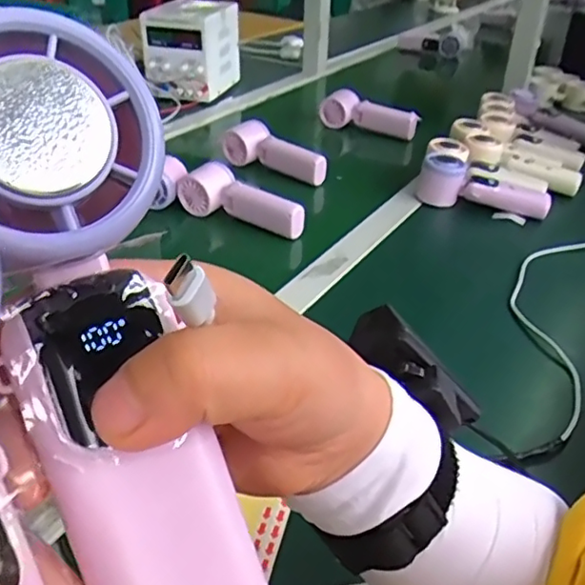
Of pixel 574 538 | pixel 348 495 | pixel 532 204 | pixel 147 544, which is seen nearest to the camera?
pixel 147 544

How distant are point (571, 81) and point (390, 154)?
43.8cm

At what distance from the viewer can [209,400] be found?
13.7cm

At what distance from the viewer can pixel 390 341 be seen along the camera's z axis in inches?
10.30

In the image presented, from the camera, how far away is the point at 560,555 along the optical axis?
0.268 meters

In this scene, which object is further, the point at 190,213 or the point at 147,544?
the point at 190,213

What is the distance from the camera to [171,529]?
0.509 ft

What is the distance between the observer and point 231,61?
125.4 cm

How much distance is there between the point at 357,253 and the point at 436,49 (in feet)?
4.332

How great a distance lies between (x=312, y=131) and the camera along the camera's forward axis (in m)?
1.450

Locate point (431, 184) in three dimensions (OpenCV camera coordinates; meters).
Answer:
(0.183, -0.143, 0.798)

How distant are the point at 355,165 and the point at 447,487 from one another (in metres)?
0.908

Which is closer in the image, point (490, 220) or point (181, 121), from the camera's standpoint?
point (490, 220)

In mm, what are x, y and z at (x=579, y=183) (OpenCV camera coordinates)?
(404, -153, 849)

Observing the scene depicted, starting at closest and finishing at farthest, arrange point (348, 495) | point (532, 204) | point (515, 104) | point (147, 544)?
point (147, 544), point (348, 495), point (532, 204), point (515, 104)

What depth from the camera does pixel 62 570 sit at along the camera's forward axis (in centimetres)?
14.8

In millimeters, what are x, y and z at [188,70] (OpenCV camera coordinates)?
(-195, -415, 1131)

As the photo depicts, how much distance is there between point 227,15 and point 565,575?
1188mm

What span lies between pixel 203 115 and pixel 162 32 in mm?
165

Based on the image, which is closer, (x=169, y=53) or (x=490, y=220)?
(x=490, y=220)

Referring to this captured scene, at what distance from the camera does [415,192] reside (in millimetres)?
820

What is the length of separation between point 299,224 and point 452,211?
22.3 cm

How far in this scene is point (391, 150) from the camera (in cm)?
107.3
